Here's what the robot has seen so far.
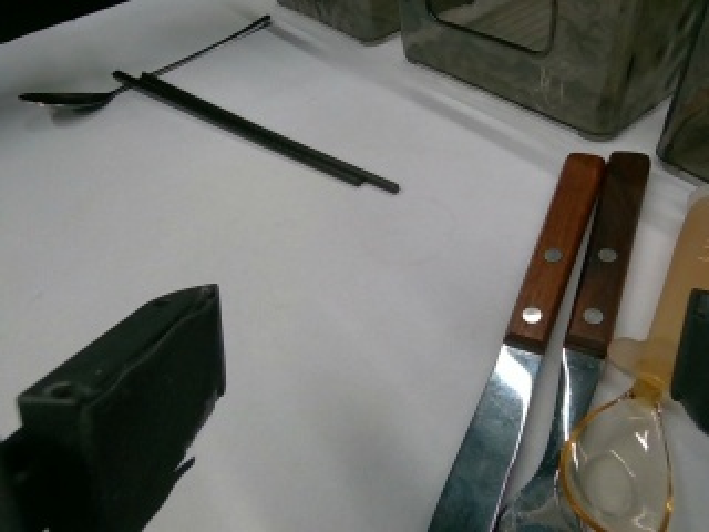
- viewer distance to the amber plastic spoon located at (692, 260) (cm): 14
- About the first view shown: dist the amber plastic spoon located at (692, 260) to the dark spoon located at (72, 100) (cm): 37
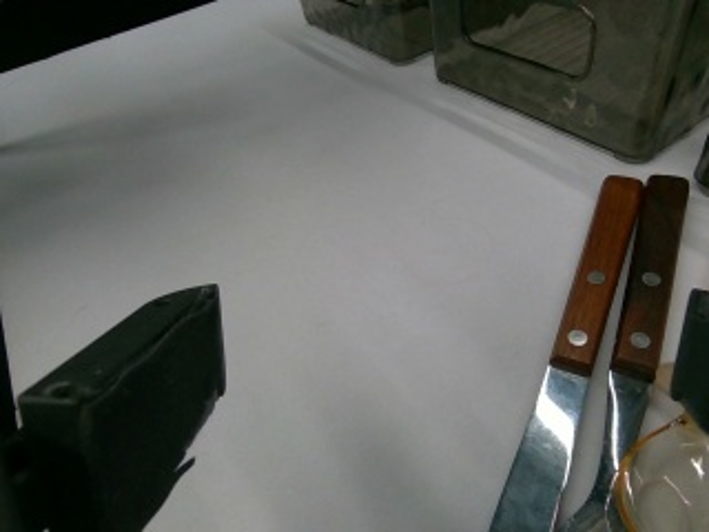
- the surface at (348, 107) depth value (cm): 30
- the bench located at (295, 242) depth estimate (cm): 22
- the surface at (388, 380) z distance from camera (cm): 16
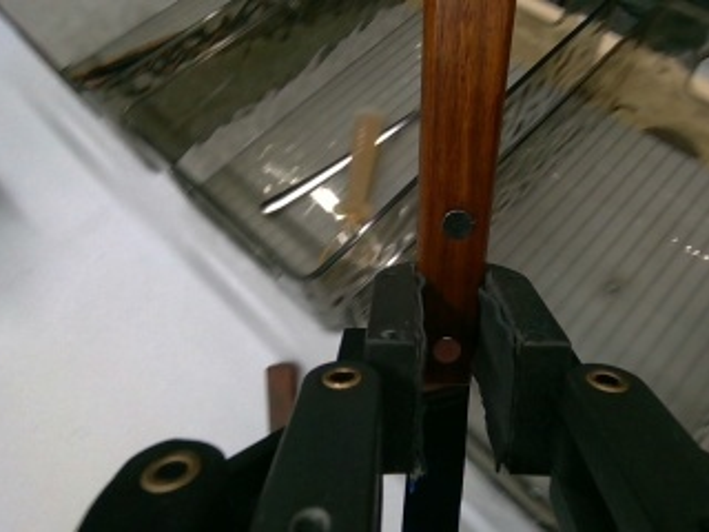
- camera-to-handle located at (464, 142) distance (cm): 8
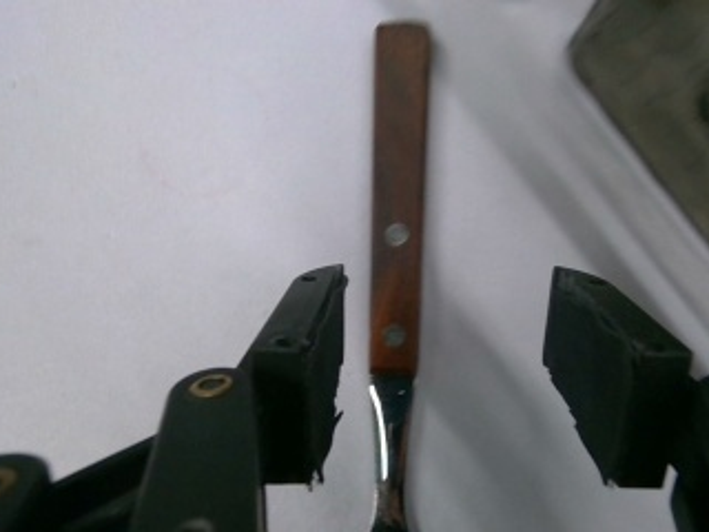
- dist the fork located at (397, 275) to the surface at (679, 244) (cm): 8
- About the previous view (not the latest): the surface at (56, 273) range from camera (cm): 32
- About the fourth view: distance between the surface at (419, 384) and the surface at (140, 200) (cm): 10
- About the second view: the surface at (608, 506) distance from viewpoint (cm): 12
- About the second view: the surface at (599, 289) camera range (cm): 16
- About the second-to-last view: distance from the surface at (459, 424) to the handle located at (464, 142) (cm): 5
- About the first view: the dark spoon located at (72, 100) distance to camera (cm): 34
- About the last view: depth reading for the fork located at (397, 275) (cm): 13
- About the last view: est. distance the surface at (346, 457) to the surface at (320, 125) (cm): 9
